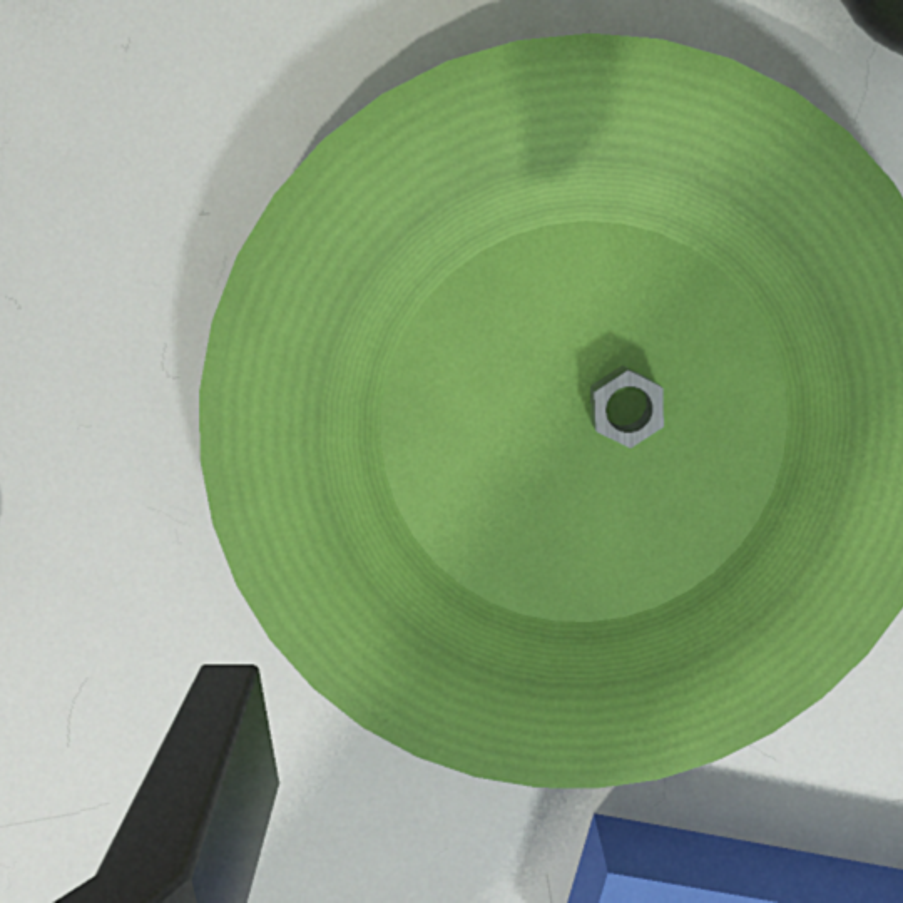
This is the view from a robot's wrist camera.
In the pointing direction, the distance still to close between the jaws and the plate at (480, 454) is 3.7 inches.
In the gripper's forward direction, the gap from the tips to the nut measures 3.7 inches.
Measured sideways from the fingers, the position of the plate is 0.9 inches left.
